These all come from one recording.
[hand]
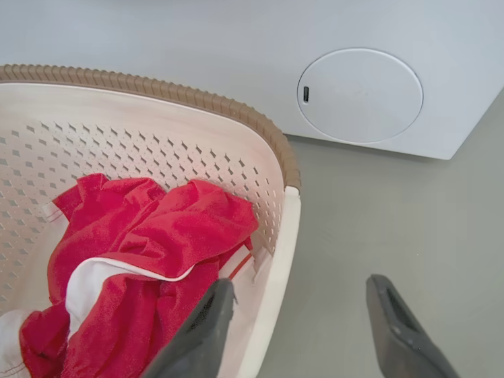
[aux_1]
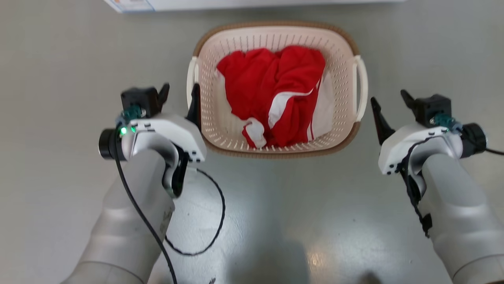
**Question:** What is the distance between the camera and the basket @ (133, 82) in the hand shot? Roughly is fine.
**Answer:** about 0.23 m

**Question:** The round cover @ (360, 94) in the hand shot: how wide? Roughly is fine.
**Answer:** about 0.10 m

